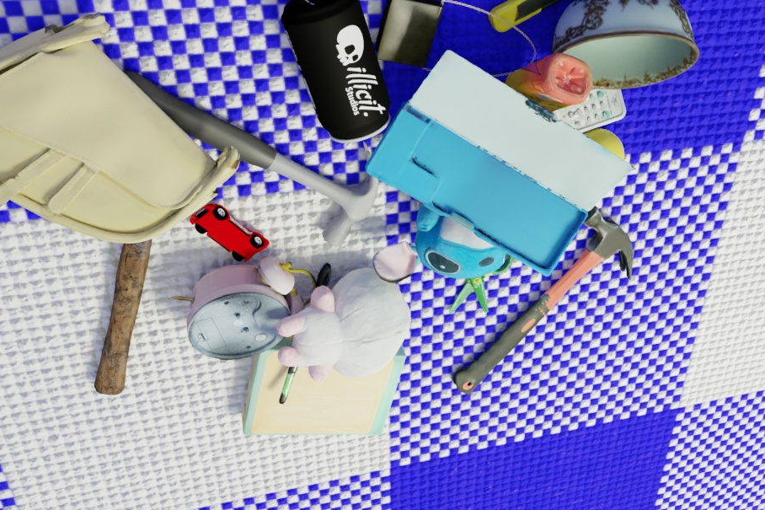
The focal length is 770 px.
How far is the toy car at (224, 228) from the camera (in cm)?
89.0
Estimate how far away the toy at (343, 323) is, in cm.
94.2
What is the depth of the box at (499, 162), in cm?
84.7
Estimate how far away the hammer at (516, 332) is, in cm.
109.1
